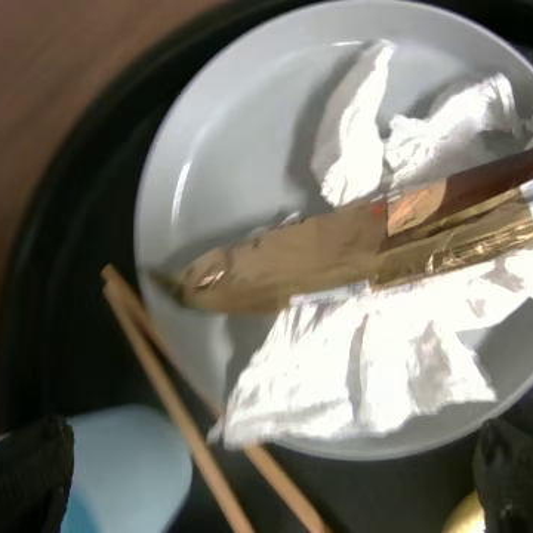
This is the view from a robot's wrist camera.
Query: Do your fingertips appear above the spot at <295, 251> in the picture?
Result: no
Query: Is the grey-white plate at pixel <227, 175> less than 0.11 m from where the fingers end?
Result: no
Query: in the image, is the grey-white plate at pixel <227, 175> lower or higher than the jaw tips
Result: higher
